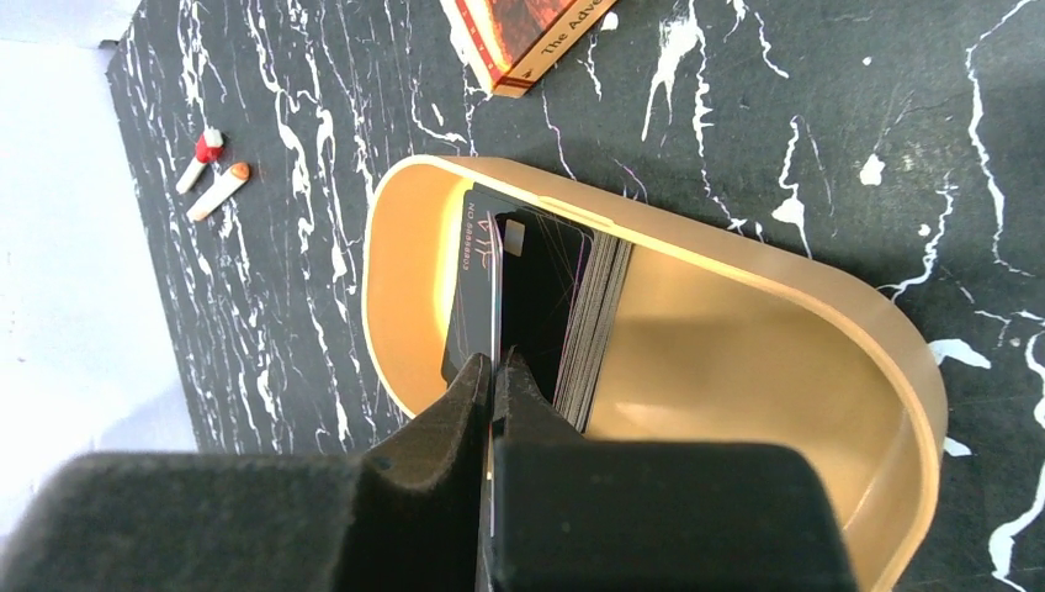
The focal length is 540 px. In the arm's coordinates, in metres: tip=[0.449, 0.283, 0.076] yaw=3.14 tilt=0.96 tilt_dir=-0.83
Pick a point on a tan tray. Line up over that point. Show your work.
Tan tray: pixel (763, 352)
Going straight down, the gripper lands at: (567, 340)
Gap right in the picture ≈ 0.052 m
Gap up in the picture ≈ 0.001 m
Picture right, in the arm's axes = (cos(yaw), sin(yaw)) = (cos(3.14), sin(3.14)) = (-1.000, 0.002)
Picture up, in the arm's axes = (-sin(yaw), cos(yaw)) = (-0.002, -1.000)
Move = gap right * picture right + gap up * picture up = 0.052 * (-1.000, 0.002) + 0.001 * (-0.002, -1.000) = (-0.052, -0.001) m
New position = tip + move = (0.449, 0.283) + (-0.052, -0.001) = (0.397, 0.282) m
Length of the move = sqrt((-0.052)^2 + (-0.001)^2) = 0.052 m
Lined up before the move (within 0.02 m)? 0.052 >= 0.02, so no
